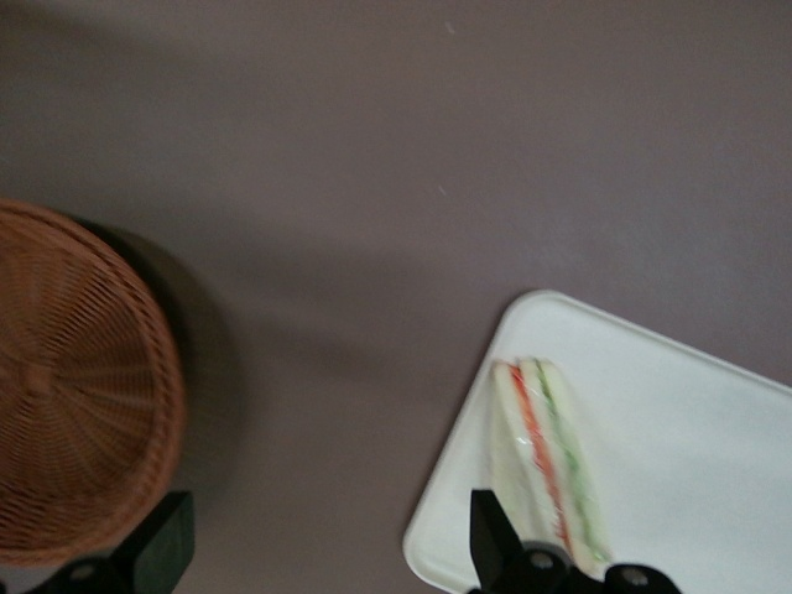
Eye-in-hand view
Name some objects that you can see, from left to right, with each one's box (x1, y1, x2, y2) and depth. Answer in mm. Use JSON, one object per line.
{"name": "brown wicker basket", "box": [0, 199, 184, 566], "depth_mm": 410}
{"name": "white tray", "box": [403, 291, 792, 594], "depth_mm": 379}
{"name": "wrapped sandwich", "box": [491, 359, 610, 577], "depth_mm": 373}

